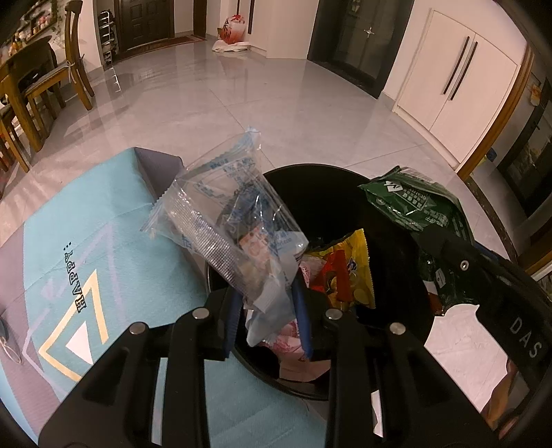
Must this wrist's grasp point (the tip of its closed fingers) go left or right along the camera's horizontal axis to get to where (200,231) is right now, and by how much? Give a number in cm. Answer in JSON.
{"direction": "left", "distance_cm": 3.1}

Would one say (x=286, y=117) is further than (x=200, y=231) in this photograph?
Yes

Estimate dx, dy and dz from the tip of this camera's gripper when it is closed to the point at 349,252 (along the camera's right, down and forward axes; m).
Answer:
(0.106, 0.003, 0.132)

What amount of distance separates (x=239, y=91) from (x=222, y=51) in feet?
4.20

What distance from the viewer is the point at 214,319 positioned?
7.5cm

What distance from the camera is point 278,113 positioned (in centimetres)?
95.0

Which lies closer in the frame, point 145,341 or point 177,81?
point 145,341

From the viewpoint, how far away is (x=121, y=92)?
1.08m

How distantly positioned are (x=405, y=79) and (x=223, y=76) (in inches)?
51.28

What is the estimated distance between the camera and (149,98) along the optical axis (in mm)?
994

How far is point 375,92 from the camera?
1295 mm

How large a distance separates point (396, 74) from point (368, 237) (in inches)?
62.14

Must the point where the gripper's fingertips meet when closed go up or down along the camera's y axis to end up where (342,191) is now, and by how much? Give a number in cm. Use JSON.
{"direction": "up", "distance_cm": 7.1}

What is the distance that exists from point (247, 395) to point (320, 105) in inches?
50.37

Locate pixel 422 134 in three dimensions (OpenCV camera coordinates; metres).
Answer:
(1.091, -0.632, 1.119)

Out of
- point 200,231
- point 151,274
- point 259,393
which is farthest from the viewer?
point 151,274

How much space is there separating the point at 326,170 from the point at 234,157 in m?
0.14

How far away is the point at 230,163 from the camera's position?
0.10 meters

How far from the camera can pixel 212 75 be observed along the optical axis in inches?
47.58

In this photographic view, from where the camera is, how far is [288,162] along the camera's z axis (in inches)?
29.81

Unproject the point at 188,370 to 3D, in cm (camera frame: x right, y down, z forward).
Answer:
(-2.3, 4.2, 4.6)

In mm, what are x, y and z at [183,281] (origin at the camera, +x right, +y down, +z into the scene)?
(-79, 53, 178)

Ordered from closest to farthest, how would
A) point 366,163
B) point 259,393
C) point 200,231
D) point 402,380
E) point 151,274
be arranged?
point 402,380, point 200,231, point 259,393, point 151,274, point 366,163

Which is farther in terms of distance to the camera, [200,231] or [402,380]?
[200,231]

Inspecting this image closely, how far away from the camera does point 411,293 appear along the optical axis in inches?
7.31

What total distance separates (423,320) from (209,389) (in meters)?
0.20

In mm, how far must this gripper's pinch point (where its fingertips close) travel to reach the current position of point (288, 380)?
100
